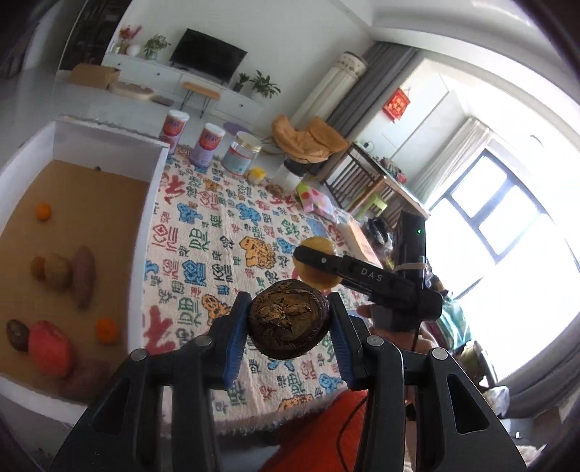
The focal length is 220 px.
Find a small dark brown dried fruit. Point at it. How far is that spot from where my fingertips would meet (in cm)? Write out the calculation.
Where the fingertips would meet: pixel (286, 298), depth ≈ 13.1 cm
Small dark brown dried fruit: pixel (289, 320), depth ≈ 9.8 cm
Ahead = object depth - fingertip depth = 9.8 - 13.1 = -3.3 cm
Right of the fingertips ≈ 0.1 cm
Down from the fingertips ≈ 0.2 cm
Straight-line distance = √(ahead² + right² + down²) = √((-3.3)² + 0.1² + 0.2²) = 3.3 cm
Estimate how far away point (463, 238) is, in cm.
263.4
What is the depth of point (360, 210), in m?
2.332
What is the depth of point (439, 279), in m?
1.318
